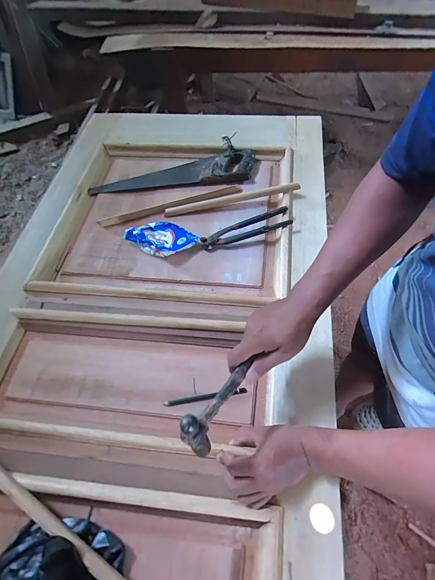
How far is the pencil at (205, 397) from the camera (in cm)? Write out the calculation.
Opposite edges: (162, 404), (246, 390)
Real size parallel to the image plane ~ 15.7 cm
Apparent size = sqrt((246 - 162)**2 + (404 - 390)**2) = 85 px
Focal length ~ 300 px
Depth = focal length * real size / apparent size = 300 * 15.7 / 85 = 55.4 cm
